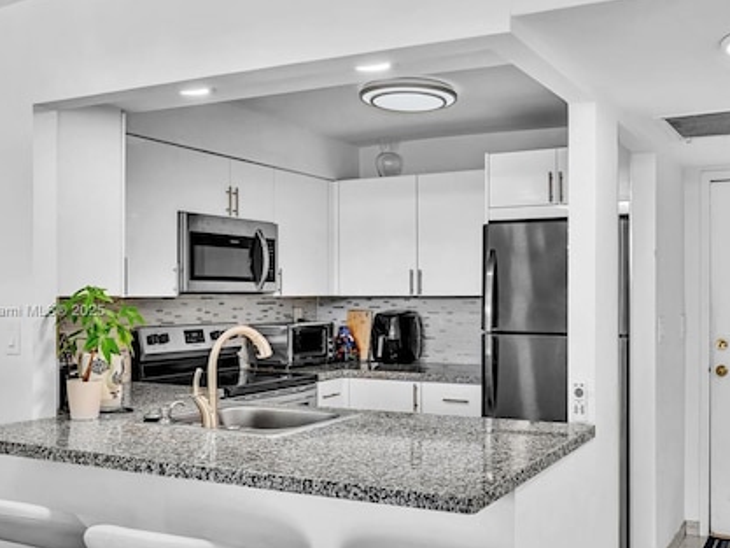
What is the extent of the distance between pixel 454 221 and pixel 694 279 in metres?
1.45

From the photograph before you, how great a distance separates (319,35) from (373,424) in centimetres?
125

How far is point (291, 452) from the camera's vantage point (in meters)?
2.21

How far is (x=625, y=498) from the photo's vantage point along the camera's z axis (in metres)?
3.79

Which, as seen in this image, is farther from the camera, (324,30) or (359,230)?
(359,230)

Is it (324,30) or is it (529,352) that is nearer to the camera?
(324,30)

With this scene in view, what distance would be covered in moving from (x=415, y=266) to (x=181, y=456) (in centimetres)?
266

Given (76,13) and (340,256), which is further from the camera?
(340,256)

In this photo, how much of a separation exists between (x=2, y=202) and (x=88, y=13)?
76 cm

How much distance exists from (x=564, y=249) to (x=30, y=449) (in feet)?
7.75

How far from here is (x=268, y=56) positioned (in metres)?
2.45

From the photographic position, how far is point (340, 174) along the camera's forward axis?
5161 millimetres

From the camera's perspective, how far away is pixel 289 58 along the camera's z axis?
241 centimetres

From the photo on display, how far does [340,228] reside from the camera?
196 inches

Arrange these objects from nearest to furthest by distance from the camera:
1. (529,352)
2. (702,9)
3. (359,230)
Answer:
(702,9), (529,352), (359,230)

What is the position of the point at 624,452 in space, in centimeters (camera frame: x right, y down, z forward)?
(129, 89, 382)

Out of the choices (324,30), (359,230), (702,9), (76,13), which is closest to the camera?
(702,9)

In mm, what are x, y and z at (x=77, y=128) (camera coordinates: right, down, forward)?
(-1071, -542, 3126)

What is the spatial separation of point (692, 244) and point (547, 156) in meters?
1.28

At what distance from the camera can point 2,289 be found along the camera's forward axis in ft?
10.1

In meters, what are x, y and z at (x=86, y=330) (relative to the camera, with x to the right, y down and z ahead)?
(-0.96, 0.20, 2.84)

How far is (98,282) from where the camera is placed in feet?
10.3

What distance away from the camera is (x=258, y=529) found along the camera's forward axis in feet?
7.71
